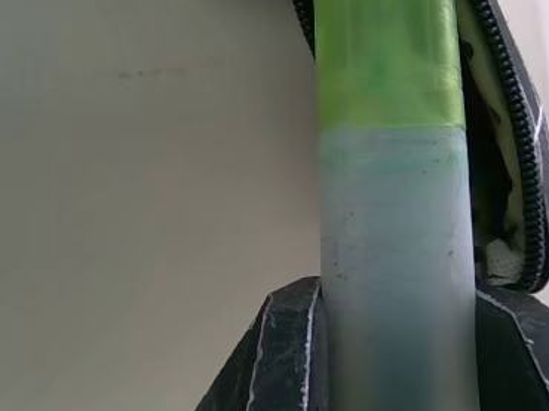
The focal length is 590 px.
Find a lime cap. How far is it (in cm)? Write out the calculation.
Location: (383, 5)
Endpoints: (316, 40), (457, 37)
Size in pixels = √((457 − 316)² + (40 − 37)²) = 141 px
Real size ≈ 2.3 cm
Depth = focal length × real size / size in pixels = 590 × 2.3 / 141 = 9.6 cm
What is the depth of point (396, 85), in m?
0.09
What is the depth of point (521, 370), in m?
0.07
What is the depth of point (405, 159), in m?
0.09
